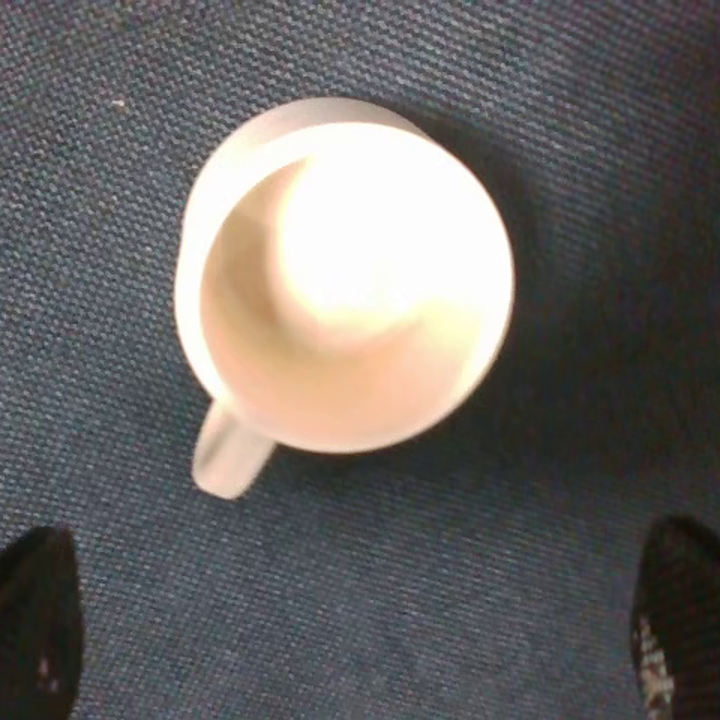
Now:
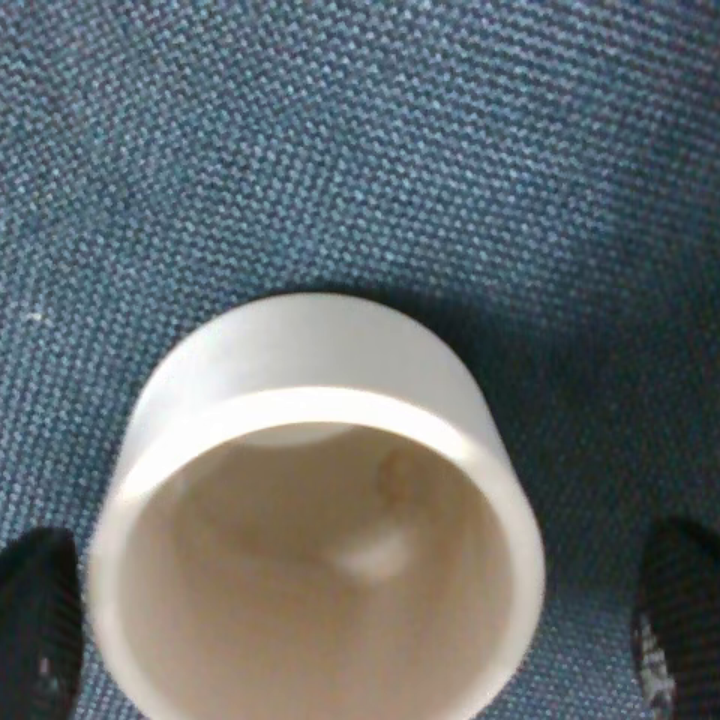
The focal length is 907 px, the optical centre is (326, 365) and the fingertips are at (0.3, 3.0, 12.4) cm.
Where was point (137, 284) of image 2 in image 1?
[202, 84]
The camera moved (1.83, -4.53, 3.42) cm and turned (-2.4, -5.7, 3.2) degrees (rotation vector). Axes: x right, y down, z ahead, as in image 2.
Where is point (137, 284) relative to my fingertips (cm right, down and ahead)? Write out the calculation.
In image 1: (202, 84)
Lens distortion: small
Corrected for the turn = (202, 84) rotated by (2.4, 5.7, -3.2) degrees = (275, 50)
Shift in y = 50 - 284 = -234 px
Pixels from centre = 50 - 365 = -315 px
Depth = (focal length * move down - pixels from centre * move ahead) / shift = (907 * (-4.53) - (-315) * 3.42) / (-234) = (-4108.71 - (-1077.3)) / (-234) = -3031.41 / (-234) = 13.0 cm
Right of the camera = (x - centre x) * depth / focal length = (137 - 326) * 13.0 / 907 = -2.7 cm
Down from the camera = (y - centre y) * depth / focal length = (284 - 365) * 13.0 / 907 = -1.2 cm
Offset = (right, down, depth) - fingertips = (-2.7, -1.2, 13.0) - (0.3, 3.0, 12.4) = (-3.0, -4.2, 0.6) cm
If I closed now, would that point be between the fingertips? no
